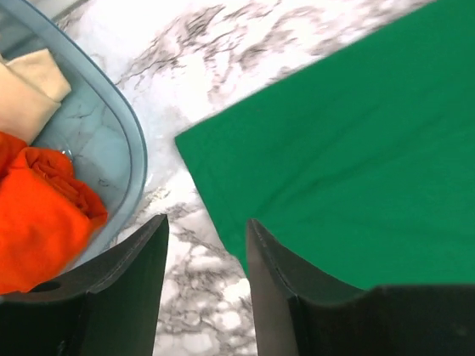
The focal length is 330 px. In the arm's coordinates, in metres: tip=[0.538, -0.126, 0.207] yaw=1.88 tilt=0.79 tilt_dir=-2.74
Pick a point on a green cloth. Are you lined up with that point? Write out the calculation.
Green cloth: at (356, 157)
Going straight down, the gripper lands at: (227, 186)
Gap right in the image ≈ 0.119 m
Gap up in the image ≈ 0.029 m
Image right, in the arm's axes = (cos(yaw), sin(yaw)) = (cos(1.88), sin(1.88)) = (-0.304, 0.953)
Image up, in the arm's axes = (-sin(yaw), cos(yaw)) = (-0.953, -0.304)
Move = gap right * image right + gap up * image up = 0.119 * (-0.304, 0.953) + 0.029 * (-0.953, -0.304) = (-0.064, 0.105) m
New position = tip + move = (0.538, -0.126) + (-0.064, 0.105) = (0.474, -0.021) m
Length of the move = sqrt((-0.064)^2 + 0.105^2) = 0.123 m
Lined up (within 0.02 m)? 0.123 >= 0.02, so no
